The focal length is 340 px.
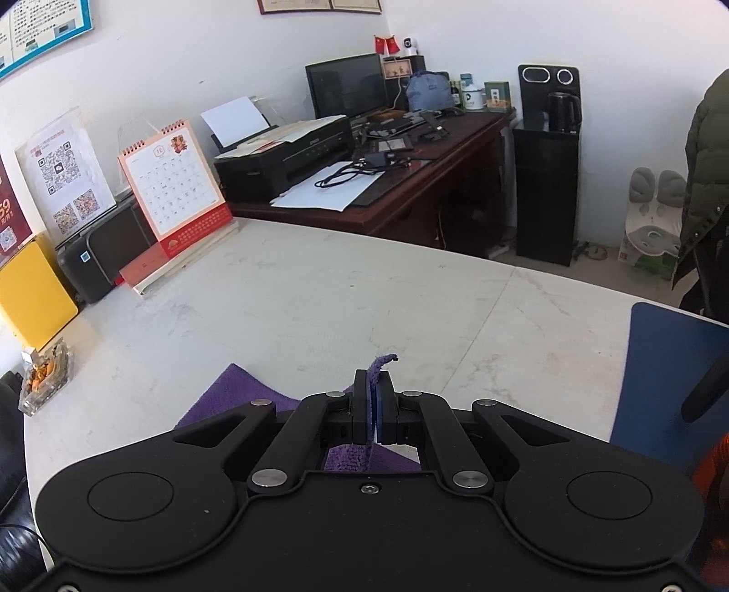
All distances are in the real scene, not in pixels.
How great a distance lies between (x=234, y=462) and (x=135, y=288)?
66.4cm

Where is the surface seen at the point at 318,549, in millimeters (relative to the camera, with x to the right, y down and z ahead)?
(-8, 38, 40)

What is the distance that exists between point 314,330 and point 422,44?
1.866m

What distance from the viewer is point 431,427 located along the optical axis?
76 mm

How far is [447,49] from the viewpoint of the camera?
4.769ft

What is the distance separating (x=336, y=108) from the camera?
1326 mm

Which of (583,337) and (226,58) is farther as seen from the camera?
(226,58)

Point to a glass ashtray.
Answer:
(43, 378)

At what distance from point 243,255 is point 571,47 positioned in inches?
65.32

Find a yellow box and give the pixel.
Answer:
[32,292]

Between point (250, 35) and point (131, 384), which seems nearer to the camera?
point (131, 384)

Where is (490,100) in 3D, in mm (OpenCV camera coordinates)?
(586, -944, 1374)

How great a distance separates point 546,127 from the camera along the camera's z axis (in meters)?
1.246

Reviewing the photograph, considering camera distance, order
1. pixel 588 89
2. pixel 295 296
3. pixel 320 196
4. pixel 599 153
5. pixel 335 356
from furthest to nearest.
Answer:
pixel 599 153 > pixel 588 89 > pixel 320 196 > pixel 295 296 > pixel 335 356

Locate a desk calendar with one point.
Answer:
(176,191)

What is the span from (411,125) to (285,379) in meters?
1.198

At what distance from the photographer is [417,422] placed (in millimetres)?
88

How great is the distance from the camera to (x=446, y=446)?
2.61 inches

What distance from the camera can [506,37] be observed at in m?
1.221

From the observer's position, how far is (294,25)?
113.1 cm
